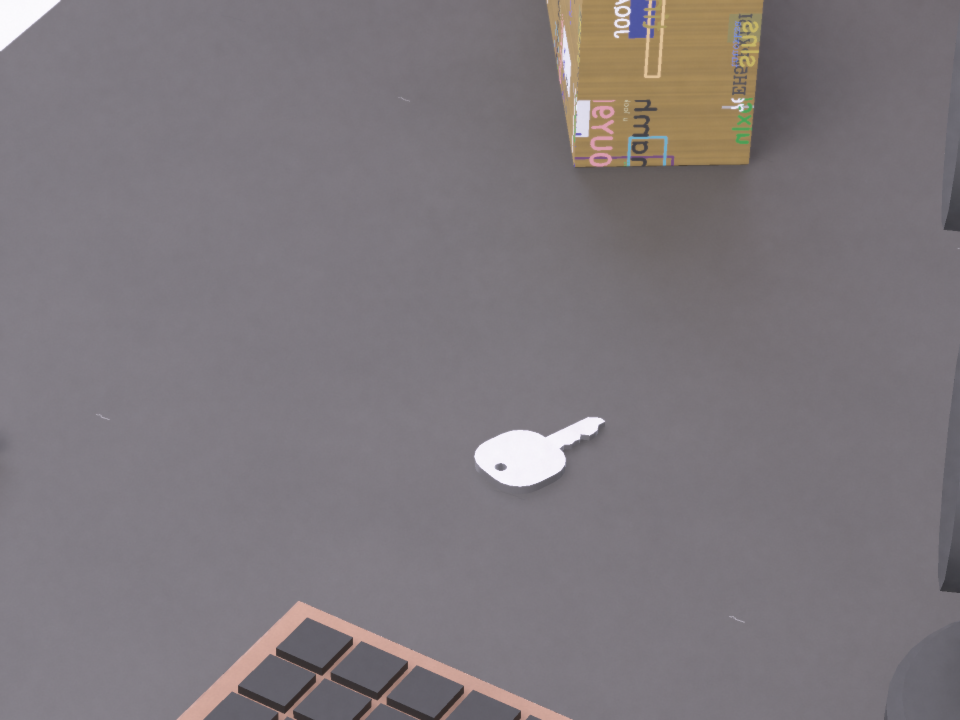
(1) 200 centimetres — is the key @ (530, 456) closer than that to the camera?
Solution: Yep
(2) Camera distance of point (613, 140)? In cm, please. A rough figure will do. Say it as you would aloud.
Solution: One hundred thirteen centimetres
(3) So how far is the key @ (530, 456) from point (613, 140)? In cm, please. A rough figure will do. Say it as you would aloud.
Solution: Eighteen centimetres
(4) Measure how much further back point (158, 274) is relative to point (955, 433). In cm, please. A rough figure will do. Say it as you would aloud.
Solution: Twenty-seven centimetres
(5) I want to know how far point (165, 527) is from point (158, 274). In cm, please. A rough figure will do. Say it as you would aloud.
Solution: Fourteen centimetres
